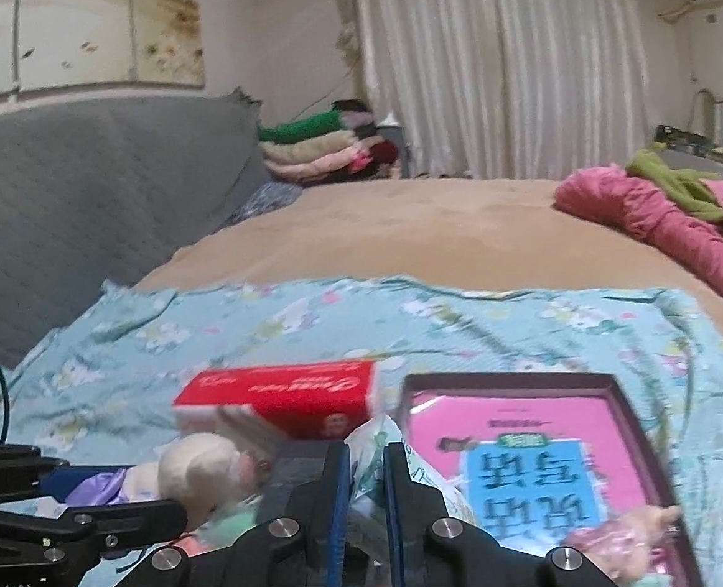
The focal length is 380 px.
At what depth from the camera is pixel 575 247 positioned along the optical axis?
770mm

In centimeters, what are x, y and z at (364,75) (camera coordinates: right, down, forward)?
(1.2, -158.3, 245.5)

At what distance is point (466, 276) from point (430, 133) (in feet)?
7.50

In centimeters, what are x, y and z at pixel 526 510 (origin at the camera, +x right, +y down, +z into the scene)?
(12.5, 15.9, 23.5)

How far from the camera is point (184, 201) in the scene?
119.2cm

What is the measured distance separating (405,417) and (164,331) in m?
0.47

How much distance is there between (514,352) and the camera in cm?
44.1

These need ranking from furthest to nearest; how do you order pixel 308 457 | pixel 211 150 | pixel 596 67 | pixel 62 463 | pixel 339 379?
pixel 596 67
pixel 211 150
pixel 339 379
pixel 308 457
pixel 62 463

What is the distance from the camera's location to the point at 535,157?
2560 mm

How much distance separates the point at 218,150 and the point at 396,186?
0.77 m

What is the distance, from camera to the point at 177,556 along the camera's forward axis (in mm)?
56

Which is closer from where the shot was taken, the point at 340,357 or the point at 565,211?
the point at 340,357

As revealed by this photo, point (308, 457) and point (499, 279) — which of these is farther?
point (499, 279)

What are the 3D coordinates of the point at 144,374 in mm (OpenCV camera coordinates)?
(-314, 105, 483)

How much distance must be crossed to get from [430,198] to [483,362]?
3.211ft

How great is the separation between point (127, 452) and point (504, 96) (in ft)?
9.61

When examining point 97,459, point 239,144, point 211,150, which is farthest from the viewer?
point 239,144

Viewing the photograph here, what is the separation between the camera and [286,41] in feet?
8.03

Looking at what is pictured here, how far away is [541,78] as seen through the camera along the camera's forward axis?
7.543 feet

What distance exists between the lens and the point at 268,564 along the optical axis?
5.8 centimetres

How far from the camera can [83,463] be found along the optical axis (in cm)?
31.9

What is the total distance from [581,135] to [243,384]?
3062mm

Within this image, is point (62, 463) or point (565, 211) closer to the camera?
point (62, 463)
